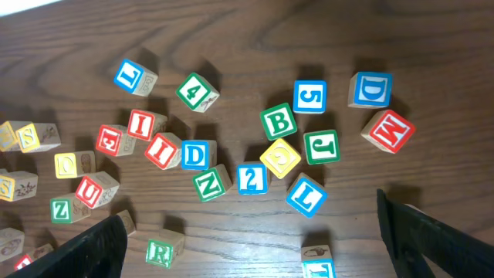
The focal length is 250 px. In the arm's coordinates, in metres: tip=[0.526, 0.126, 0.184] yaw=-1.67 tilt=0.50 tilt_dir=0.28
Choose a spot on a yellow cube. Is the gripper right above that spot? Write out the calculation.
Yellow cube: at (280, 157)
Going straight down, the gripper lands at: (276, 178)
Gap right in the image ≈ 0.004 m
Gap up in the image ≈ 0.020 m
Image right, in the arm's axes = (cos(yaw), sin(yaw)) = (cos(-1.67), sin(-1.67)) = (-0.099, -0.995)
Image up, in the arm's axes = (-sin(yaw), cos(yaw)) = (0.995, -0.099)
Move = gap right × image right + gap up × image up = 0.004 × (-0.099, -0.995) + 0.020 × (0.995, -0.099) = (0.020, -0.006) m
Target = tip + move = (0.526, 0.126) + (0.020, -0.006) = (0.546, 0.120) m
Distance to move = √(0.020² + (-0.006)²) = 0.021 m
Lined up (within 0.02 m)? 0.021 ≥ 0.02, so no
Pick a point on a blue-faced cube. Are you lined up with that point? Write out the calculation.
Blue-faced cube: at (371, 84)
Going straight down, the gripper lands at: (276, 178)
Gap right in the image ≈ 0.088 m
Gap up in the image ≈ 0.089 m
Image right, in the arm's axes = (cos(yaw), sin(yaw)) = (cos(-1.67), sin(-1.67)) = (-0.099, -0.995)
Image up, in the arm's axes = (-sin(yaw), cos(yaw)) = (0.995, -0.099)
Move = gap right × image right + gap up × image up = 0.088 × (-0.099, -0.995) + 0.089 × (0.995, -0.099) = (0.080, -0.096) m
Target = tip + move = (0.526, 0.126) + (0.080, -0.096) = (0.606, 0.030) m
Distance to move = √(0.080² + (-0.096)²) = 0.125 m
Lined up (within 0.02 m)? 0.125 ≥ 0.02, so no
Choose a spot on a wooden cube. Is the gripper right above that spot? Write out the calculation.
Wooden cube: at (74, 163)
Going straight down, the gripper lands at: (276, 178)
Gap right in the image ≈ -0.239 m
Gap up in the image ≈ 0.010 m
Image right, in the arm's axes = (cos(yaw), sin(yaw)) = (cos(-1.67), sin(-1.67)) = (-0.099, -0.995)
Image up, in the arm's axes = (-sin(yaw), cos(yaw)) = (0.995, -0.099)
Move = gap right × image right + gap up × image up = -0.239 × (-0.099, -0.995) + 0.010 × (0.995, -0.099) = (0.034, 0.237) m
Target = tip + move = (0.526, 0.126) + (0.034, 0.237) = (0.560, 0.363) m
Distance to move = √(0.034² + 0.237²) = 0.239 m
Lined up (within 0.02 m)? 0.239 ≥ 0.02, so no
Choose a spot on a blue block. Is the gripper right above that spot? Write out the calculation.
Blue block: at (131, 70)
Going straight down, the gripper lands at: (276, 178)
Gap right in the image ≈ -0.160 m
Gap up in the image ≈ 0.115 m
Image right, in the arm's axes = (cos(yaw), sin(yaw)) = (cos(-1.67), sin(-1.67)) = (-0.099, -0.995)
Image up, in the arm's axes = (-sin(yaw), cos(yaw)) = (0.995, -0.099)
Move = gap right × image right + gap up × image up = -0.160 × (-0.099, -0.995) + 0.115 × (0.995, -0.099) = (0.130, 0.148) m
Target = tip + move = (0.526, 0.126) + (0.130, 0.148) = (0.656, 0.274) m
Distance to move = √(0.130² + 0.148²) = 0.197 m
Lined up (within 0.02 m)? 0.197 ≥ 0.02, so no
